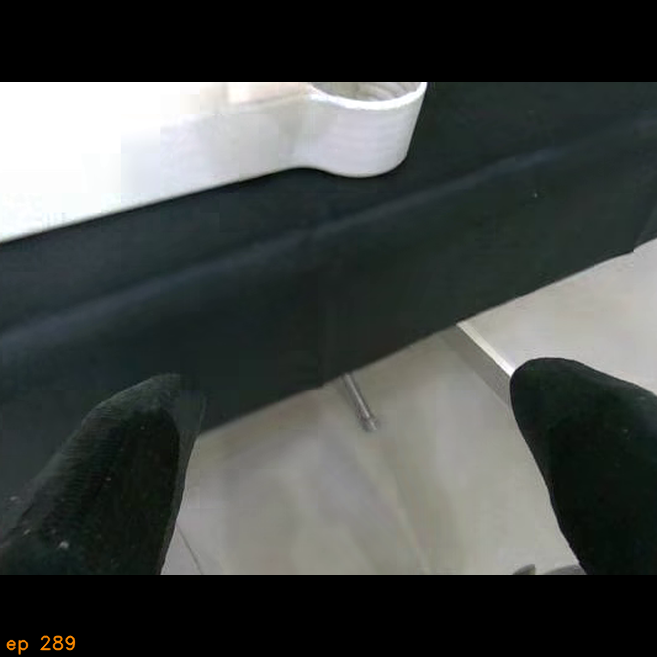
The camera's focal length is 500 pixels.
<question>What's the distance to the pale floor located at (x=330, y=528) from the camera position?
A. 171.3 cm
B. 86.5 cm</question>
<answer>B</answer>
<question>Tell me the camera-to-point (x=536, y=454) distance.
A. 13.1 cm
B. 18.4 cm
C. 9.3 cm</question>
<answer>C</answer>
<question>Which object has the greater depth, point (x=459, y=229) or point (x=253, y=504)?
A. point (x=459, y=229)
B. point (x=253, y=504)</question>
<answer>B</answer>
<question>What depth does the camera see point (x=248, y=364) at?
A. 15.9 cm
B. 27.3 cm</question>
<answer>B</answer>
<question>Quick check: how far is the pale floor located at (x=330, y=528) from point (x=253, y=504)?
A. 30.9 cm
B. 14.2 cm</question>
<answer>B</answer>
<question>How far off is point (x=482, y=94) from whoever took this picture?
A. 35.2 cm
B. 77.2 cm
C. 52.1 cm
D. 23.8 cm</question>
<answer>A</answer>
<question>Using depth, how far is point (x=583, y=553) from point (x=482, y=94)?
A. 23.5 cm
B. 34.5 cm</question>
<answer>B</answer>
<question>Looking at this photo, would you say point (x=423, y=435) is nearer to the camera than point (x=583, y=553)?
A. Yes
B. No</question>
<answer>B</answer>
